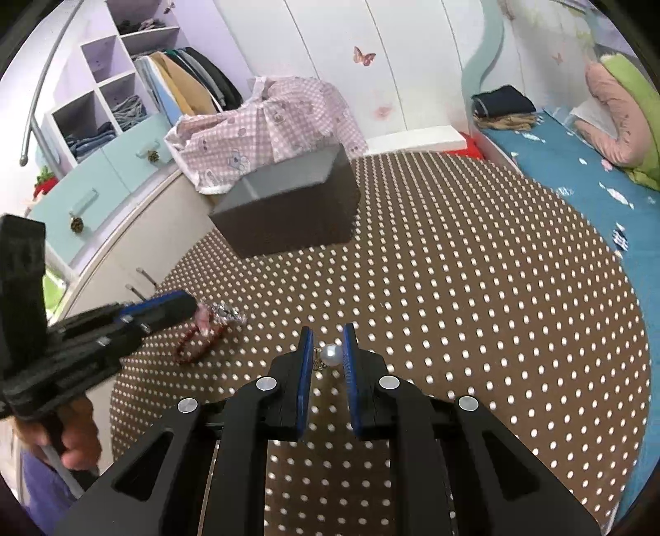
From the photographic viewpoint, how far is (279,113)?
0.72 m

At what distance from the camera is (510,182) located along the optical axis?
215 mm

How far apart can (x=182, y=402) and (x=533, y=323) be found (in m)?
0.19

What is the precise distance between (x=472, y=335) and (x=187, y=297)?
18.4 cm

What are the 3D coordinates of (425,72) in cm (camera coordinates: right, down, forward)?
(54.3, -110.1, 98.1)

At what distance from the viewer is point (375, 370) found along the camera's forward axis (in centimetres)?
8.8

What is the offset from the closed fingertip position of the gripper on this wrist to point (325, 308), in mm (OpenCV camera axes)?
(-1, -10, 69)

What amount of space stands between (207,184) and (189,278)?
2.391 ft

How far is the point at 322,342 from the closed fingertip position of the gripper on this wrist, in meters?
0.05

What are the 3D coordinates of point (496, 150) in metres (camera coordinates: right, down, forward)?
(0.768, -0.558, 0.857)

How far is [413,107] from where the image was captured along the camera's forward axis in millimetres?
1162

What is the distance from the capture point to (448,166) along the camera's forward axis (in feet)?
0.90

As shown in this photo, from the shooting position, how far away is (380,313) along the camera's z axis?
0.582 ft

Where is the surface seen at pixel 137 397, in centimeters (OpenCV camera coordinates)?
(-20.7, 13.6, 20.1)

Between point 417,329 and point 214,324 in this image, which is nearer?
point 417,329

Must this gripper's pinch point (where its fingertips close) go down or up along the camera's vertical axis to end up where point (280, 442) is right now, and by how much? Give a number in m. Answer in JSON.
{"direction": "down", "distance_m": 0.070}

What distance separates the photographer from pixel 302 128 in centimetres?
82.4

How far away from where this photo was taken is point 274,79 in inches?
42.07

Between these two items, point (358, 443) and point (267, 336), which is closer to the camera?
point (358, 443)

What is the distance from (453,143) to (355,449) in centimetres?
129.7

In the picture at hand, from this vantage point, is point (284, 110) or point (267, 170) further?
point (284, 110)

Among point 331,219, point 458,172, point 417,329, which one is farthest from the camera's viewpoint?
point 458,172

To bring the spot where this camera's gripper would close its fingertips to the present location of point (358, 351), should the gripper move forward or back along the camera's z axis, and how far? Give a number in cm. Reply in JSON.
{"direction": "back", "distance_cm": 3.0}

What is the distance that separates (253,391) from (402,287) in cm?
14.2

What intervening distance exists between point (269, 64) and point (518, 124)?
1.37 metres

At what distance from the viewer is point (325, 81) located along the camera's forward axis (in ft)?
3.72

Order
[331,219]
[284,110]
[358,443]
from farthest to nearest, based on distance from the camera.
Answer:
1. [284,110]
2. [331,219]
3. [358,443]
